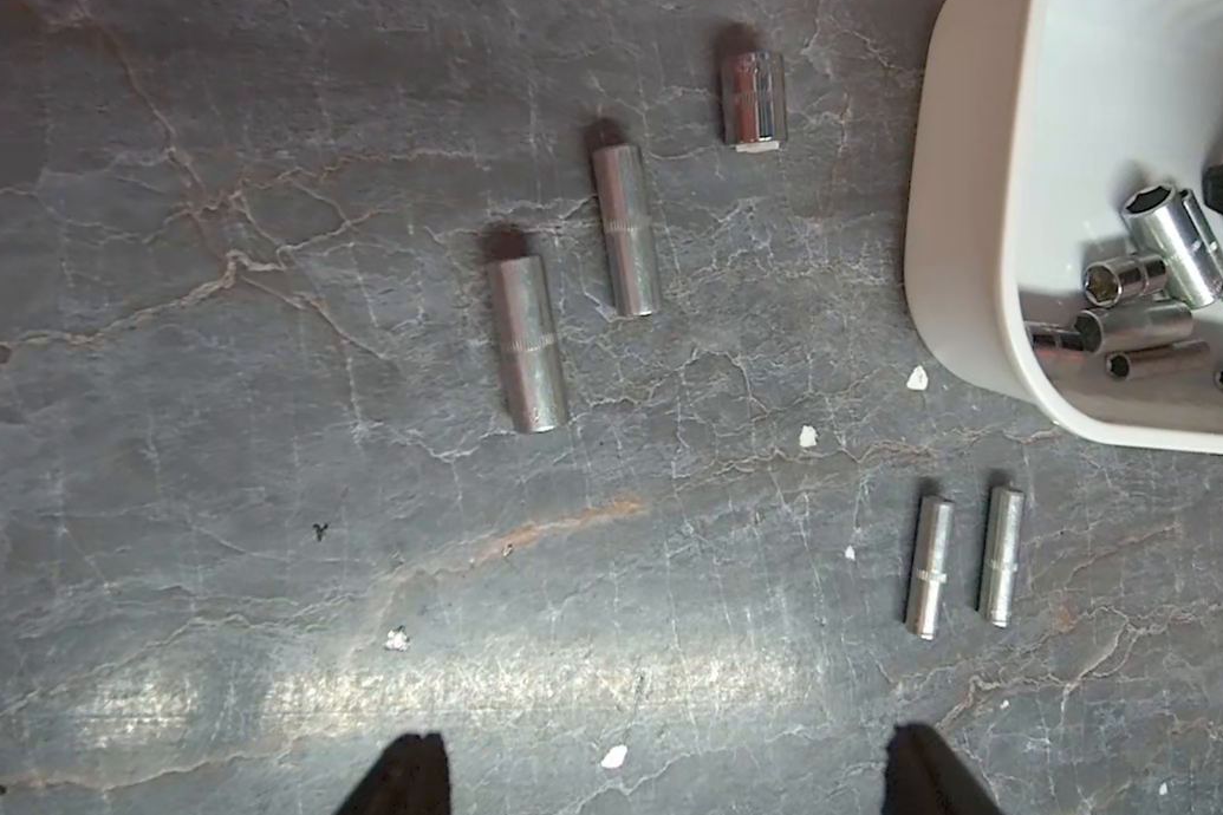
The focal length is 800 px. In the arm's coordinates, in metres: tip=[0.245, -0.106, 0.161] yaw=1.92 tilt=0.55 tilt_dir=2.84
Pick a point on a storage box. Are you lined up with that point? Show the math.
Storage box: at (1157, 5)
Going straight down, the gripper lands at: (484, 481)
Offset right in the picture ≈ 0.251 m
Offset up in the picture ≈ 0.152 m
Picture right, in the arm's axes = (cos(yaw), sin(yaw)) = (cos(1.92), sin(1.92)) = (-0.342, 0.940)
Picture up, in the arm's axes = (-sin(yaw), cos(yaw)) = (-0.940, -0.342)
Move = offset right × picture right + offset up × picture up = 0.251 × (-0.342, 0.940) + 0.152 × (-0.940, -0.342) = (-0.229, 0.184) m
Target = tip + move = (0.245, -0.106) + (-0.229, 0.184) = (0.016, 0.078) m
Distance to move = √((-0.229)² + 0.184²) = 0.294 m
Lined up (within 0.02 m)? 0.294 ≥ 0.02, so no
